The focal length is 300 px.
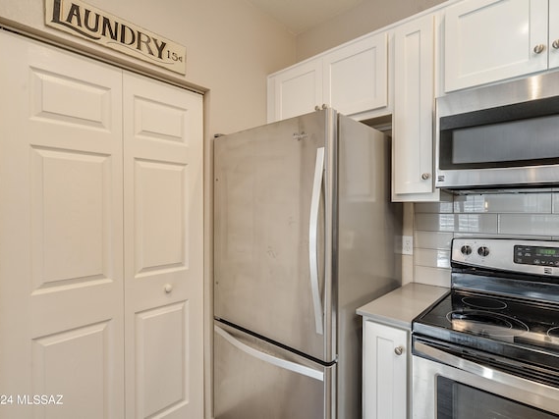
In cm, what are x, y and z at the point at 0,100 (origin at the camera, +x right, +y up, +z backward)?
(-105, 41, -120)

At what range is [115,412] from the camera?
4.91 ft

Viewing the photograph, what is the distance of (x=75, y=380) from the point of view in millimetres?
1381

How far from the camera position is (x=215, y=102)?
1.84 m

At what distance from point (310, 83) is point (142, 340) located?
1.72m

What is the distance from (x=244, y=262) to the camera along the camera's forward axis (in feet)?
5.30

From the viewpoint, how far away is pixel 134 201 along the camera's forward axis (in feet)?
5.11

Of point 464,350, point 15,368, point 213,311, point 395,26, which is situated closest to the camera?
point 464,350

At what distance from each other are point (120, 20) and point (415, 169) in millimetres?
1556

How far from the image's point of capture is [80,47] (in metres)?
1.36

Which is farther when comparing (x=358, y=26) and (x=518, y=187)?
(x=358, y=26)

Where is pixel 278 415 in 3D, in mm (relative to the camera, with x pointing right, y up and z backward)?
(-3, -981, -1448)

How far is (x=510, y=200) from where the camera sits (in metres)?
1.47

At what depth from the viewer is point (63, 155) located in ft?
4.40

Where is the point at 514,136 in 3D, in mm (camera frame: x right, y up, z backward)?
(930, 287, -1167)

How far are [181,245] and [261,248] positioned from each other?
52 cm

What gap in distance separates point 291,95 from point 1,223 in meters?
1.59

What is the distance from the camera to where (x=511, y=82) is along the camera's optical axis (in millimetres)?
1164

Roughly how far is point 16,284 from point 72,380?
1.62 ft

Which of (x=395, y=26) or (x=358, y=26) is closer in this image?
(x=395, y=26)

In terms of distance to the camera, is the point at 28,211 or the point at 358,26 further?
the point at 358,26

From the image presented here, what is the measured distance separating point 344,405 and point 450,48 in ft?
5.43

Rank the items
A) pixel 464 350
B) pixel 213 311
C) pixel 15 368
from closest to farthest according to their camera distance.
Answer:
1. pixel 464 350
2. pixel 15 368
3. pixel 213 311
